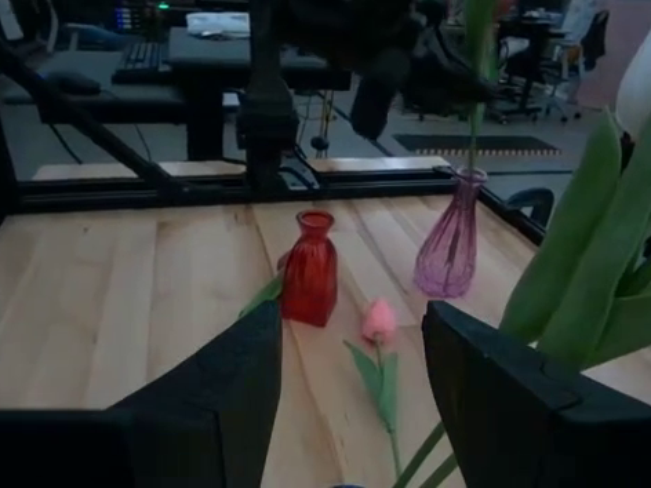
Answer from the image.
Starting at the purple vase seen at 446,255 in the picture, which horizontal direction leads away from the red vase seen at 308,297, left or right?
right

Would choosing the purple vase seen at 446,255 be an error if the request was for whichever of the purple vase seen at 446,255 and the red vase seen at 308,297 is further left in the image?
yes

